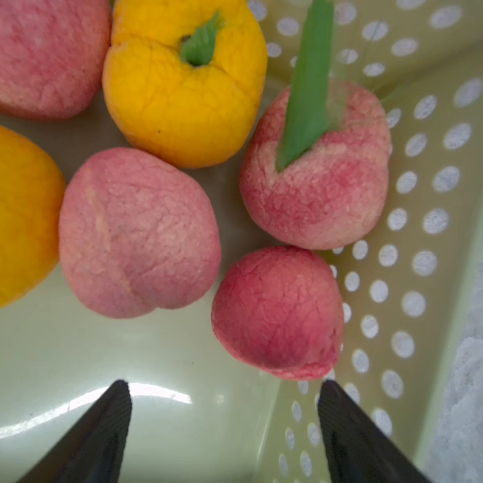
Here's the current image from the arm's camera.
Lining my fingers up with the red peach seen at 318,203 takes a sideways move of 3.2 centimeters right.
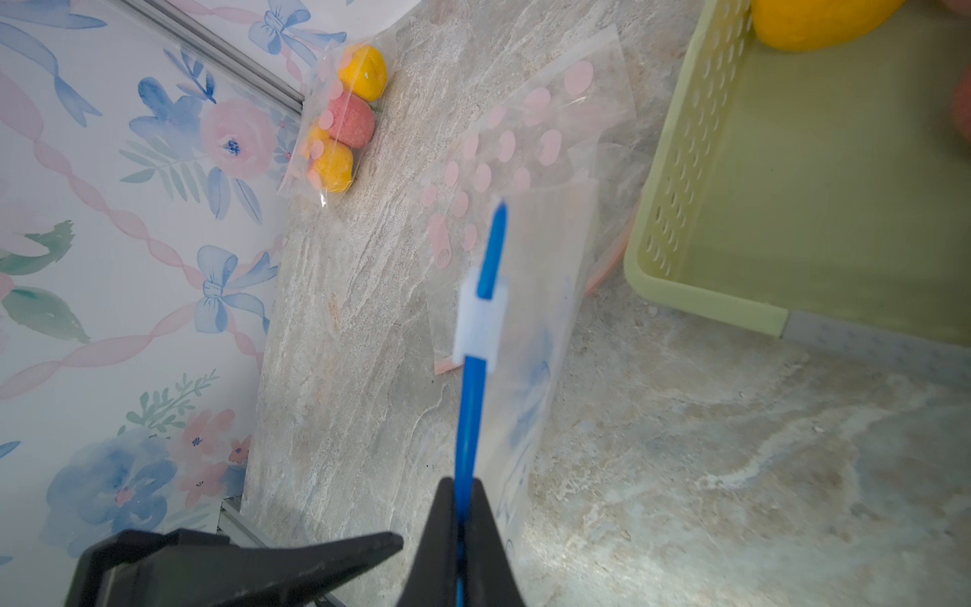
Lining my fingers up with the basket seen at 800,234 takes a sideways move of 19.5 centimeters right.
